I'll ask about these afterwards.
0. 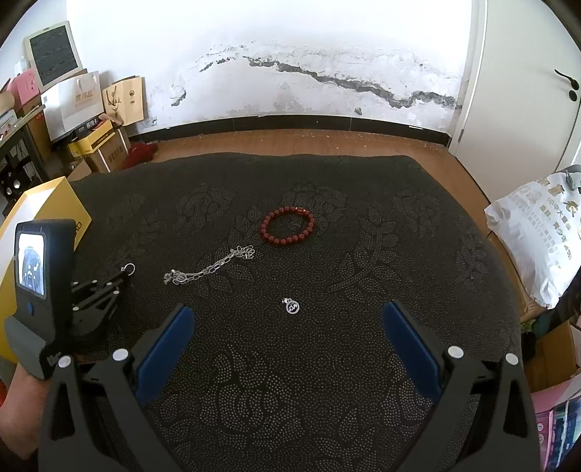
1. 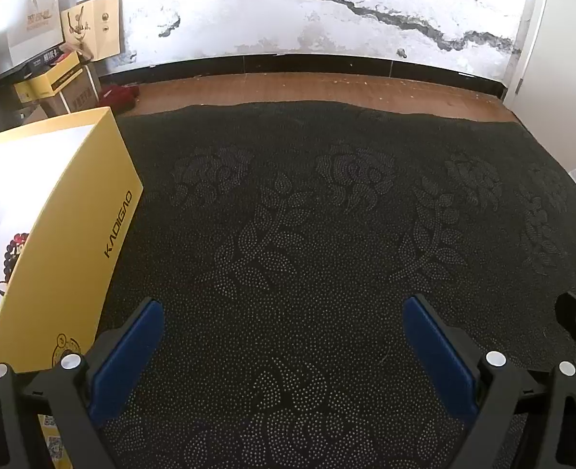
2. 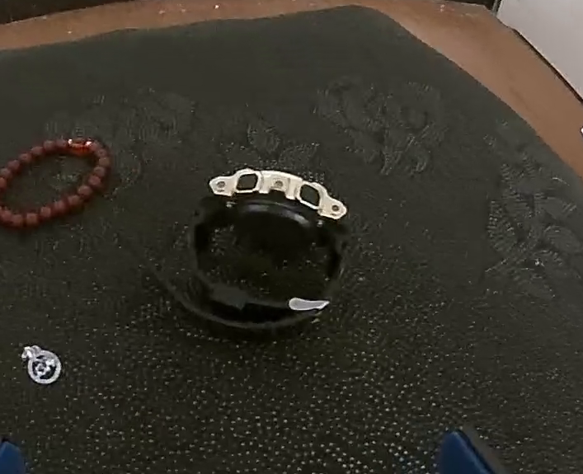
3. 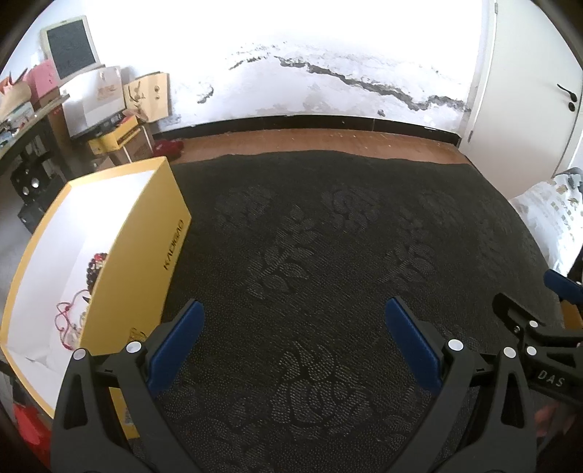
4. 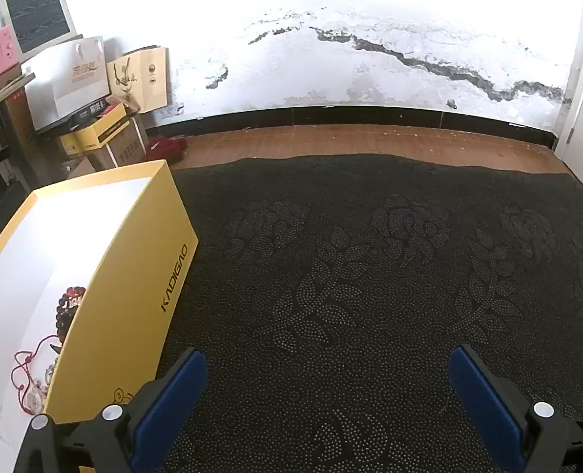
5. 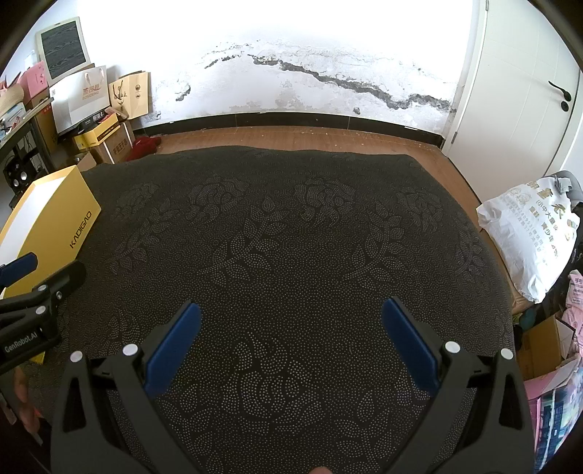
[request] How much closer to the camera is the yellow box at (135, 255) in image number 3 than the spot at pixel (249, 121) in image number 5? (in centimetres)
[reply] 122.0 cm
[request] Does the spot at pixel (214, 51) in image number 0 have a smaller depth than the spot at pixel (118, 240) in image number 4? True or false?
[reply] false
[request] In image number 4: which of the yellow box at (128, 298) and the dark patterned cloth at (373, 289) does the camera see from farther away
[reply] the dark patterned cloth
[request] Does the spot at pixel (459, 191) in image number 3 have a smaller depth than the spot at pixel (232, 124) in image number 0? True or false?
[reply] true
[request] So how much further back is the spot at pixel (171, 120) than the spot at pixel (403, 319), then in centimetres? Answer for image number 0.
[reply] 127.8 cm
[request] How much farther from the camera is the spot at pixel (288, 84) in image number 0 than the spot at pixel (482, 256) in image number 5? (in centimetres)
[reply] 96.5 cm
